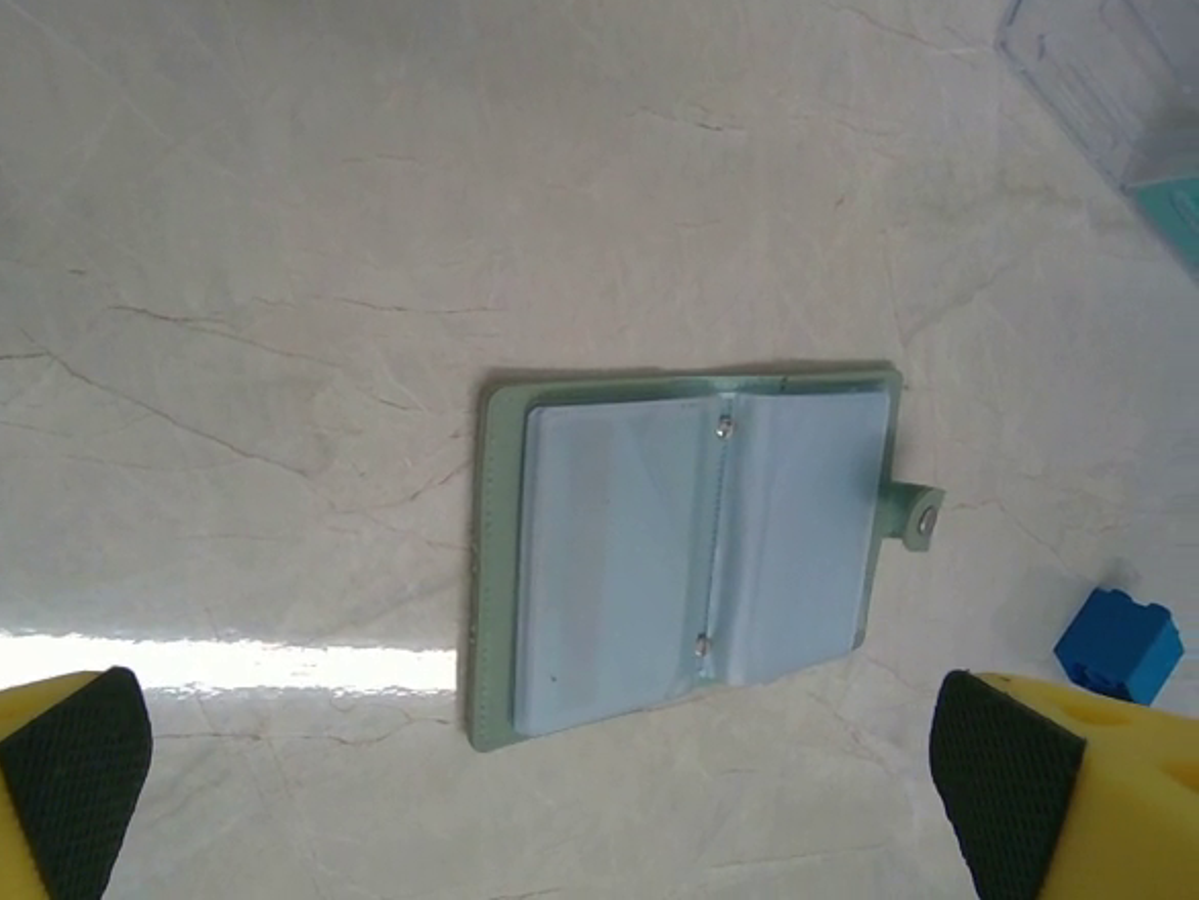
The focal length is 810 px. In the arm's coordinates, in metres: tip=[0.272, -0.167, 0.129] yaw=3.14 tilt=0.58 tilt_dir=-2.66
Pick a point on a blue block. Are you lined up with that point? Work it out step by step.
Blue block: at (1120, 649)
Spot straight below the gripper: (295, 481)
Error right in the image ~ 0.349 m
Error up in the image ~ -0.123 m
Image right, in the arm's axes = (cos(yaw), sin(yaw)) = (cos(3.14), sin(3.14)) = (-1.000, 0.002)
Image up, in the arm's axes = (-sin(yaw), cos(yaw)) = (-0.002, -1.000)
Move = error right * image right + error up * image up = 0.349 * (-1.000, 0.002) + (-0.123) * (-0.002, -1.000) = (-0.349, 0.124) m
Target = tip + move = (0.272, -0.167) + (-0.349, 0.124) = (-0.077, -0.043) m
Distance to move = sqrt((-0.349)**2 + 0.124**2) = 0.370 m
Lined up (within 0.02 m)? 0.370 >= 0.02, so no
